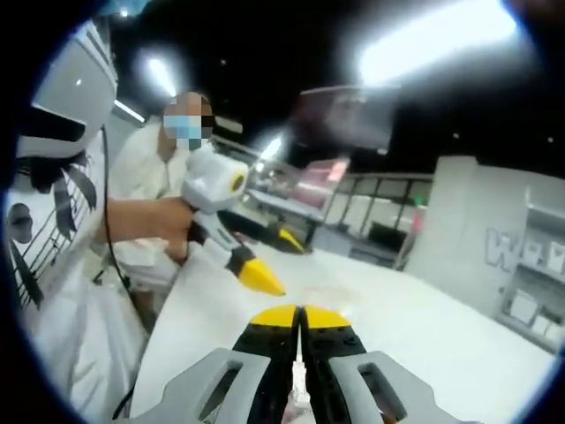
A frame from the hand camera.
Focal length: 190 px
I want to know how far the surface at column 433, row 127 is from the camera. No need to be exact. 84 in.
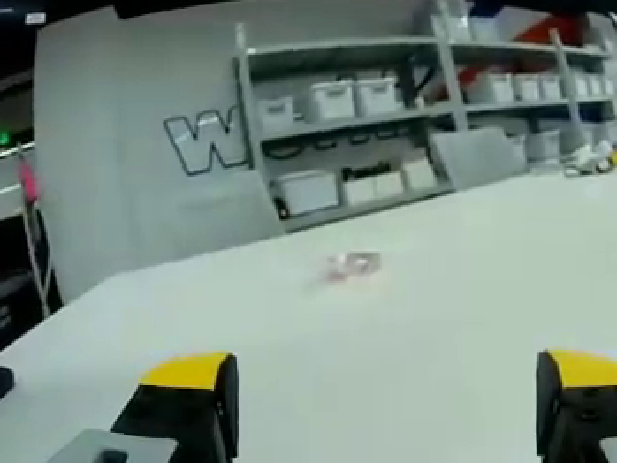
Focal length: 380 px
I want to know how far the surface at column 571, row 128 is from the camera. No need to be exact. 127 in.
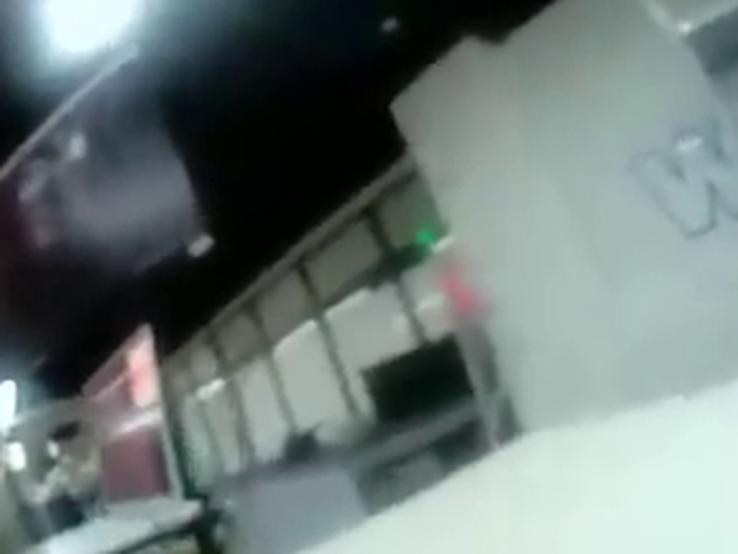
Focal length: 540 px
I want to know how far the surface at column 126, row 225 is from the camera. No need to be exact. 27 in.
